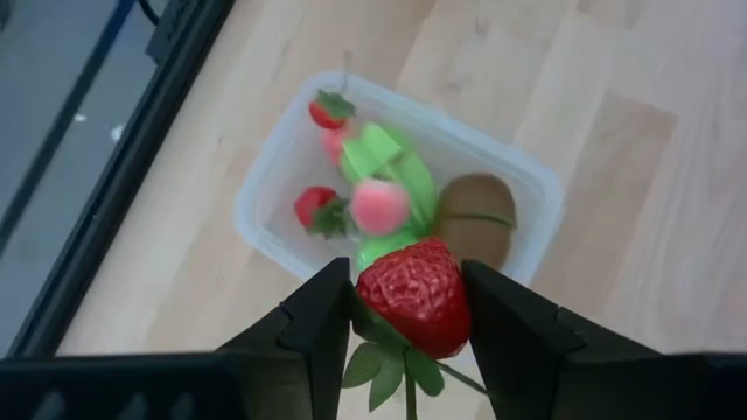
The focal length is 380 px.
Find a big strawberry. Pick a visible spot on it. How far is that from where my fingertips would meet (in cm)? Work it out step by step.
Where the fingertips would meet: pixel (411, 279), depth ≈ 11.0 cm
Big strawberry: pixel (417, 298), depth ≈ 8.9 cm
Ahead = object depth - fingertip depth = 8.9 - 11.0 = -2.1 cm
Right of the fingertips ≈ -0.1 cm
Down from the fingertips ≈ 0.1 cm
Straight-line distance = sqrt(ahead^2 + right^2 + down^2) = sqrt((-2.1)^2 + (-0.1)^2 + 0.1^2) = 2.1 cm
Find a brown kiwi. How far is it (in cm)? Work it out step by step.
Location: (476, 221)
Edge pixels: (439, 210), (515, 227)
Size in the image = sqrt((515 - 439)^2 + (227 - 210)^2) = 78 px
Physical size ≈ 4.4 cm
Depth = focal length * physical size / size in the image = 380 * 4.4 / 78 = 21.4 cm
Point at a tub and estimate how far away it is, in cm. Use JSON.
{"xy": [264, 193], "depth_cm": 23.8}
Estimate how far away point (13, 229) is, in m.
1.312
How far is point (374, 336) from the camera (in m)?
0.094
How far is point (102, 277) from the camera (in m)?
0.294
